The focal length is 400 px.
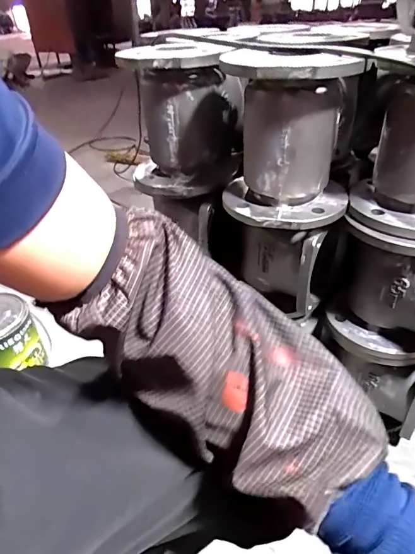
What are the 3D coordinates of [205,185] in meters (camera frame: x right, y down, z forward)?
(-0.002, -0.141, 0.622)

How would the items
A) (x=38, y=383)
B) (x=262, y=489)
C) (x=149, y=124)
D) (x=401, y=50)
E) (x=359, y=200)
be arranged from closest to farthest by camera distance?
(x=262, y=489) < (x=38, y=383) < (x=401, y=50) < (x=359, y=200) < (x=149, y=124)

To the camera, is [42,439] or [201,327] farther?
[42,439]

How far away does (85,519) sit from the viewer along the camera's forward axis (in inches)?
10.43

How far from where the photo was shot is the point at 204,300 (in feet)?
0.844

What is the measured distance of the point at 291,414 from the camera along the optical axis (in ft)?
0.806

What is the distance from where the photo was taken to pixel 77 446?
0.925ft

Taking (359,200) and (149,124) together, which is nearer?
(359,200)

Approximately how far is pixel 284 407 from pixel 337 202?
38.3cm

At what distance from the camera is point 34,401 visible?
0.323 meters

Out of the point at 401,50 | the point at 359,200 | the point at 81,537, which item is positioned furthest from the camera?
the point at 359,200

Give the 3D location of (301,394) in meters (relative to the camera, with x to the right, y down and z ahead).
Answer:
(0.059, 0.074, 0.252)

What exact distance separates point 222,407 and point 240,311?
6.2 centimetres

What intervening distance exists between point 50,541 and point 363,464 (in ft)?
0.667

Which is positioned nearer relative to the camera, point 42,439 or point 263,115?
point 42,439

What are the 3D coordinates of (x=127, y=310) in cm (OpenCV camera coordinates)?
(-4.6, 2.0, 23.3)

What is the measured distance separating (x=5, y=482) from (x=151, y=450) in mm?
104

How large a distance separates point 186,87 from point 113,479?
1.599 ft

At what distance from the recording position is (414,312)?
548 mm

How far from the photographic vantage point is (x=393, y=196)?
0.534 m

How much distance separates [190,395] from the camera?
24.8 centimetres

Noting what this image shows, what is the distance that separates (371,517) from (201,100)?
57.6cm

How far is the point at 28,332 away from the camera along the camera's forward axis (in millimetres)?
811
